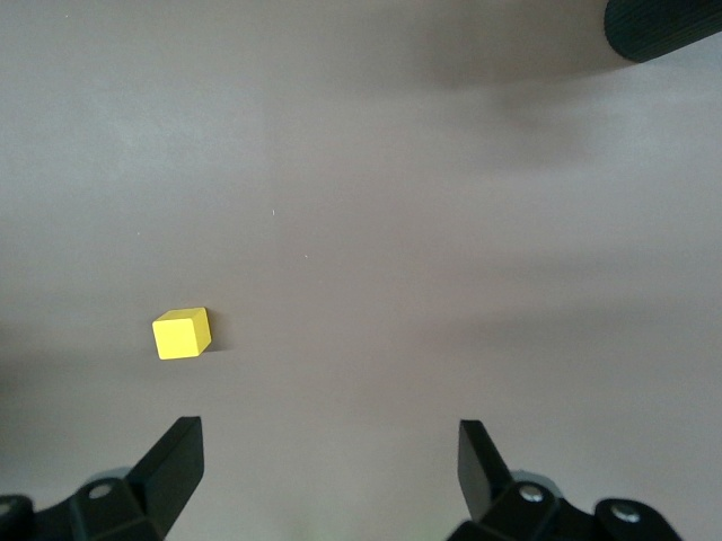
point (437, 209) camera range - 54.0 cm
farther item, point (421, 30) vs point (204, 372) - Point (204, 372)
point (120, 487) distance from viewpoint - 10.8 cm
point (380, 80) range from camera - 51.0 cm
